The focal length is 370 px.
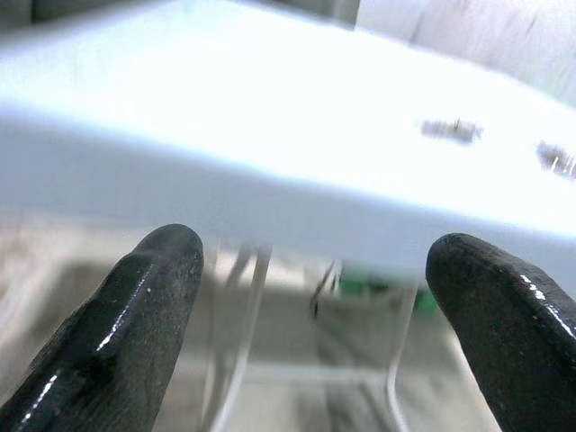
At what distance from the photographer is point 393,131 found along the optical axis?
246mm

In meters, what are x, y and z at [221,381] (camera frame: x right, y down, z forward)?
(-0.167, 0.393, 0.850)

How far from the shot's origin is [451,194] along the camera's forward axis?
177 mm

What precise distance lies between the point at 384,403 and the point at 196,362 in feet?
1.547

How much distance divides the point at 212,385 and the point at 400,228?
2.697 ft

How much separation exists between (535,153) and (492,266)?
301 millimetres

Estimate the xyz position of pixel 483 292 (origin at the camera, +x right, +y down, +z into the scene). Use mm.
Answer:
(40, 17, 77)

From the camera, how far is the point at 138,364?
0.063m

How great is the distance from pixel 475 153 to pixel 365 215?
0.158 m

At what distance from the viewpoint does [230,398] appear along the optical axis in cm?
72.8

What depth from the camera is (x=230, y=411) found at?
80.0 cm

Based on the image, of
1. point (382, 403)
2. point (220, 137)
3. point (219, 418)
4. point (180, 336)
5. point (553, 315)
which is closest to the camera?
point (553, 315)

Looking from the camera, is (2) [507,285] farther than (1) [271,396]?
No

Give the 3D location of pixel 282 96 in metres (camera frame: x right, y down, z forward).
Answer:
(-0.008, -0.079, 0.248)

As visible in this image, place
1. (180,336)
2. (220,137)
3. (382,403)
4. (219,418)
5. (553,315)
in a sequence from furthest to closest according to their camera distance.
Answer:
(382,403), (219,418), (220,137), (180,336), (553,315)

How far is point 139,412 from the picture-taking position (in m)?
0.066

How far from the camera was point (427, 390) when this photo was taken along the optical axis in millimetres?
968

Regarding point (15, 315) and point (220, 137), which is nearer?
point (220, 137)

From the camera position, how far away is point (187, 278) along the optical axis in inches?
3.49

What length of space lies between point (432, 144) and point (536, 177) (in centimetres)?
8.2

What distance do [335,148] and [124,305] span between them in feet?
0.458

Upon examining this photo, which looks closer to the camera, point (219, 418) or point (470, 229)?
point (470, 229)

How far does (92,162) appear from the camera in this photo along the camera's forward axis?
12.1 cm
